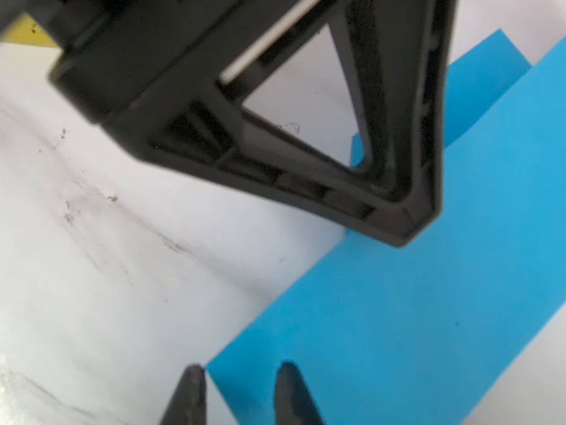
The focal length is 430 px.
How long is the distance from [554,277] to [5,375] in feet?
0.640

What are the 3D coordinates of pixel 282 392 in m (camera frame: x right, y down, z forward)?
(-0.001, 0.032, 0.090)

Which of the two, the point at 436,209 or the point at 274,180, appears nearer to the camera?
the point at 274,180

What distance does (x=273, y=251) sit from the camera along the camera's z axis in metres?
0.169

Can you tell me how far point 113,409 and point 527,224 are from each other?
15.0 centimetres

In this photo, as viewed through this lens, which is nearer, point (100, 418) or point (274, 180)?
point (274, 180)

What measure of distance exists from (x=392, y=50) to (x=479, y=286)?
97 millimetres

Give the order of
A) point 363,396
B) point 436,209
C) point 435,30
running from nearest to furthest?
point 435,30 → point 436,209 → point 363,396

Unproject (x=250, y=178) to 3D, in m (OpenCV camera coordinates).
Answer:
(-0.006, -0.006, 0.073)

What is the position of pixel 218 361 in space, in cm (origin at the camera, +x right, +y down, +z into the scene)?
(-1.6, 3.2, 10.7)

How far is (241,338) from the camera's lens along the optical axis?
0.108 m

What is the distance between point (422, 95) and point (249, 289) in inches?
3.94

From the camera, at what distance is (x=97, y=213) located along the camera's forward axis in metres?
0.155

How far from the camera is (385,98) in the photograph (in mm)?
86

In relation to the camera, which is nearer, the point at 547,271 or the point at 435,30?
the point at 435,30

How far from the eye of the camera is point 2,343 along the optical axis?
141mm

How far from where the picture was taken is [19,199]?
0.490 feet

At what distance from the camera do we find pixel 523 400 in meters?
0.182

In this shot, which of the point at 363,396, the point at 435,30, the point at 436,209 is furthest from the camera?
the point at 363,396

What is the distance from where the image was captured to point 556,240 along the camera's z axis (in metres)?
0.169

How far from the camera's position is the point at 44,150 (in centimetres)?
15.4

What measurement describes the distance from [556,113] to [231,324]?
12.9cm

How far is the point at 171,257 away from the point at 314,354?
6.6 cm
